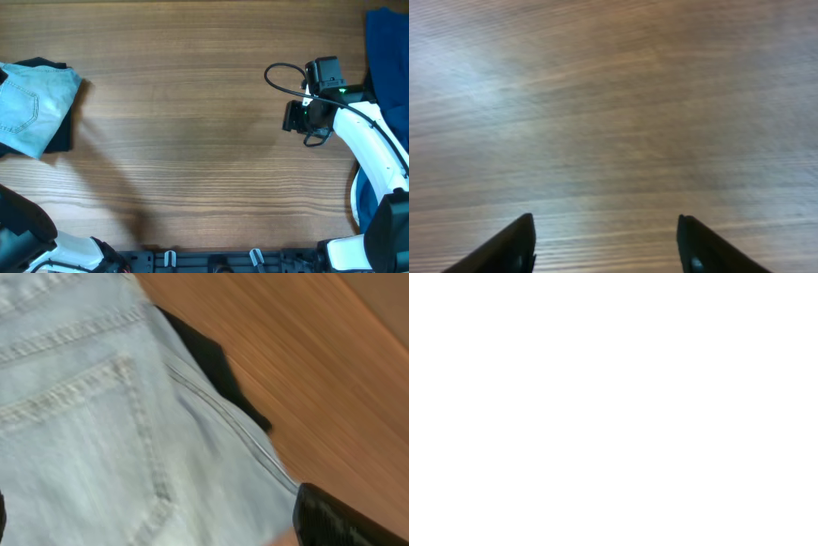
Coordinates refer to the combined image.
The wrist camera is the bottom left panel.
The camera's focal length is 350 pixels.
- end effector to the black garment @ (211, 366) axial: 23.9 cm
- axial distance tip to the shorts @ (46, 430): 15.9 cm
